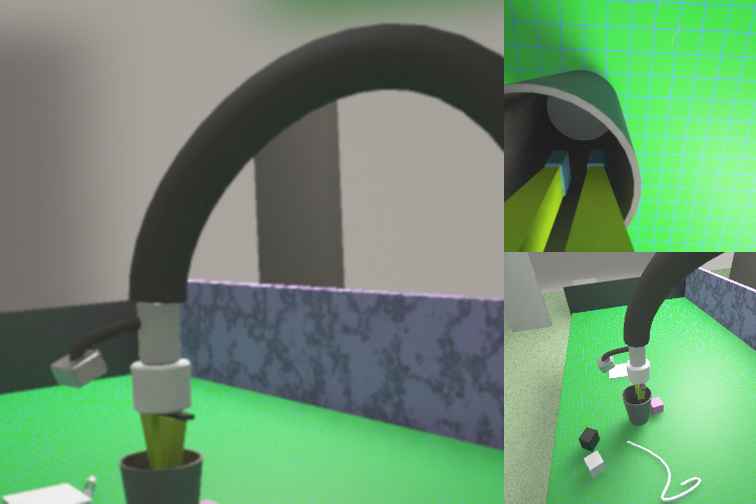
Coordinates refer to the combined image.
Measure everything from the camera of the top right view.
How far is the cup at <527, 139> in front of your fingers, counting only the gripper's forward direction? About 0.031 m.
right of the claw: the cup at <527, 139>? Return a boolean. False
